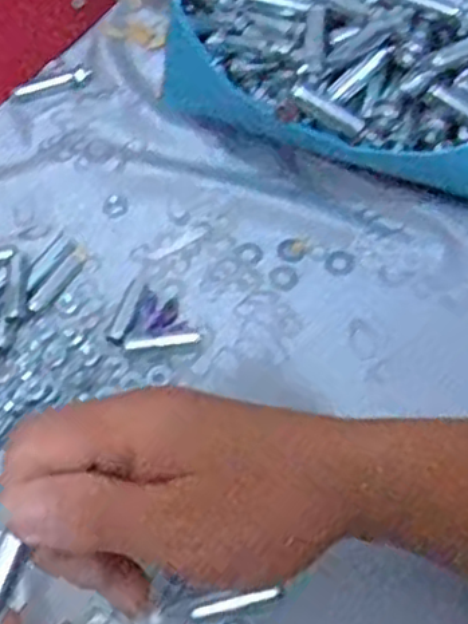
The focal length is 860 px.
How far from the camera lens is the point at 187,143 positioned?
0.544m

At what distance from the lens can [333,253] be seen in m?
0.493

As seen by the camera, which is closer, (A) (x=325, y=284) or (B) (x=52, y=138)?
(A) (x=325, y=284)

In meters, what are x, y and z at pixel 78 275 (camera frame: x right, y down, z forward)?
(-0.089, -0.022, 0.498)

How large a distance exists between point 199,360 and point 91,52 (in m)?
0.263

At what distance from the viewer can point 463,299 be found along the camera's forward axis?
1.530 ft

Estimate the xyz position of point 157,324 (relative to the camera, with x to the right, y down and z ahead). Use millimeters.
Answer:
(-41, 6, 469)

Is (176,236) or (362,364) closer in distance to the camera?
(362,364)

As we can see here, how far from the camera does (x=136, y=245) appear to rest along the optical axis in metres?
0.509

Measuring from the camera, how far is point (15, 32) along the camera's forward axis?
1.863 ft

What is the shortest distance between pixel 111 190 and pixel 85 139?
0.046m

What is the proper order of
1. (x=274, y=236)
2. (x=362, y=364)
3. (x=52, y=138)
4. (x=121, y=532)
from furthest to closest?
1. (x=52, y=138)
2. (x=274, y=236)
3. (x=362, y=364)
4. (x=121, y=532)

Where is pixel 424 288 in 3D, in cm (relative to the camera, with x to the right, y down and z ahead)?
(10.5, -1.3, 47.5)

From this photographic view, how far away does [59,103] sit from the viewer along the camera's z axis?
579 mm

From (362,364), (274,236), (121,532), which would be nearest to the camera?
(121,532)

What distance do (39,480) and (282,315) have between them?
0.650 ft

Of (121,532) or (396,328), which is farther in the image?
(396,328)

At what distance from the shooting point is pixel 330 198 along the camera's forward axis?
50.6 cm

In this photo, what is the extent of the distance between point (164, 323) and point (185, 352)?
0.020 metres

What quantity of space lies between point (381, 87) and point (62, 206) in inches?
8.19

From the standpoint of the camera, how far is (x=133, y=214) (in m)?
0.521

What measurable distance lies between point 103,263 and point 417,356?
7.34 inches

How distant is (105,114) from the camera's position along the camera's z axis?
0.561 meters
